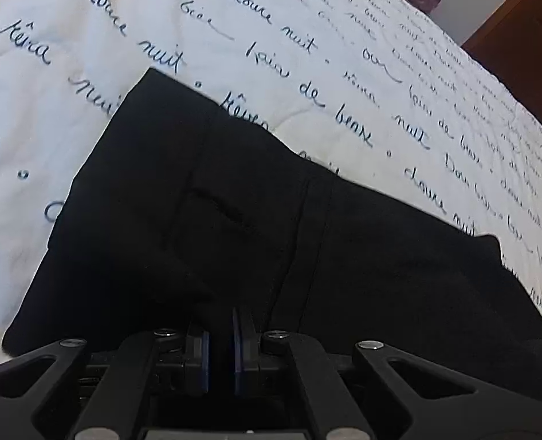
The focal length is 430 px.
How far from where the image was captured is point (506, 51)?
2.15m

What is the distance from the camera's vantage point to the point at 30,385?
0.243 ft

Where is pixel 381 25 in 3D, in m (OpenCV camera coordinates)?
(0.148, -0.249, 0.501)

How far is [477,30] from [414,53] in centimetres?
220.7

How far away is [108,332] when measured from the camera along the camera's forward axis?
0.469 ft

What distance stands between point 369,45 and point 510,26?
2293mm

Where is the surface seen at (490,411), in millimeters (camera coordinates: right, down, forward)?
(40, 34, 64)

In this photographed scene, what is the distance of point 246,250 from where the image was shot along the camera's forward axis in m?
0.18

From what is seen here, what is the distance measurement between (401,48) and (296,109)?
0.28 m

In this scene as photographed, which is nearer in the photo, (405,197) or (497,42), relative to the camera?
(405,197)

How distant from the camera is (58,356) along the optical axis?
0.08 m

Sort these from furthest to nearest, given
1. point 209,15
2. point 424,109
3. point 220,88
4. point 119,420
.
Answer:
point 424,109 > point 209,15 > point 220,88 > point 119,420

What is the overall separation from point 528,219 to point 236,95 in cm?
38.6

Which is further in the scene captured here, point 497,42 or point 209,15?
point 497,42

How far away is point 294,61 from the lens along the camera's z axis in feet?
1.09

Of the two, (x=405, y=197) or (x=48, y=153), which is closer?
(x=48, y=153)

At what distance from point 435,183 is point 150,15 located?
26.6cm

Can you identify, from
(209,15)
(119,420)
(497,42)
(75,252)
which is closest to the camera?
(119,420)

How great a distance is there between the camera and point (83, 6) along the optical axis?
23.3 centimetres

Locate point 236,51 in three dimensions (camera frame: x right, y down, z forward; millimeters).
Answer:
(-23, -124, 297)

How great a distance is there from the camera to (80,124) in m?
0.20

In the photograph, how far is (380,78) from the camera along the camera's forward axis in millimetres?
398

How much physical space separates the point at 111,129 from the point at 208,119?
49 millimetres
